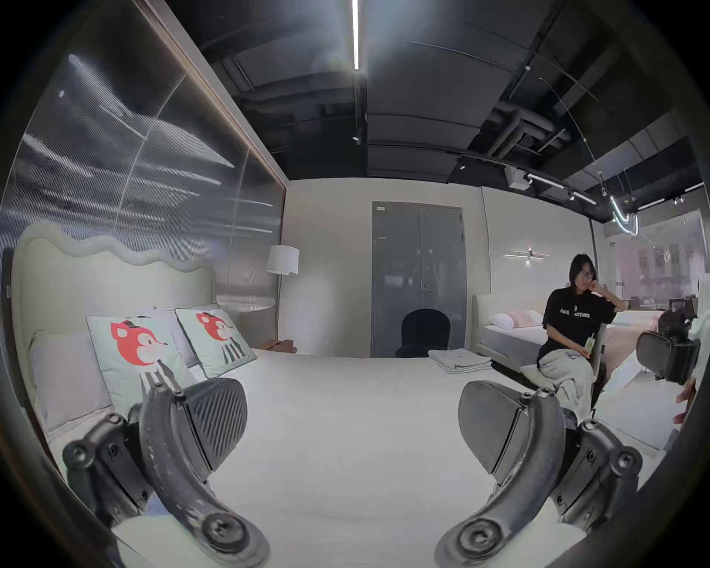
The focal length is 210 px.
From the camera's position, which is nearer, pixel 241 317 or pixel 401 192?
pixel 241 317

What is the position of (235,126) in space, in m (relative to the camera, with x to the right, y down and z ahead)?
(-1.247, -1.627, 1.533)

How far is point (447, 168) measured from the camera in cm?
265.5

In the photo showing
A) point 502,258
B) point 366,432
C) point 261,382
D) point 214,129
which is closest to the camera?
point 366,432

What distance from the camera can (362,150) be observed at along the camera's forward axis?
10.315 feet

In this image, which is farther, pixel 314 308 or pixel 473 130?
pixel 314 308

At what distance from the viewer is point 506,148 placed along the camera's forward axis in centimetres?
251.1

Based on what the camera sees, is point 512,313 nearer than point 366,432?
No

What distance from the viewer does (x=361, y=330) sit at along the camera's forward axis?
294.6 centimetres

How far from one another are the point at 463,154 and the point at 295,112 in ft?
8.488

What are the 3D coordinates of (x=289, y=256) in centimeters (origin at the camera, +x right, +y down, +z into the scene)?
(-73.4, -30.9, 225.7)

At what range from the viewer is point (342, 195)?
10.184ft

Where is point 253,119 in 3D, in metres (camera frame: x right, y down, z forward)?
(-1.676, -2.693, 2.470)

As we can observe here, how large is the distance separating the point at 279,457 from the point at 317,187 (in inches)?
134.62

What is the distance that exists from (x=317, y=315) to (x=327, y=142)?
299.5 cm

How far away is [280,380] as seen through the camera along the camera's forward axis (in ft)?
2.979

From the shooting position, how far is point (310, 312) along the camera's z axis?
2.982m

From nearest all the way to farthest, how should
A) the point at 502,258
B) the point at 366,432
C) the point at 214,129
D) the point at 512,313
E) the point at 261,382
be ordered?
the point at 366,432 < the point at 261,382 < the point at 214,129 < the point at 512,313 < the point at 502,258

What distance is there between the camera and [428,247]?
3.004 metres

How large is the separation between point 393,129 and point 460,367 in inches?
96.91

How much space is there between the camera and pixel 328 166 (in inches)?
124.27

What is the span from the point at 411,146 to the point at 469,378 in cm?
264.2

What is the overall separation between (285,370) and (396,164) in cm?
297.7
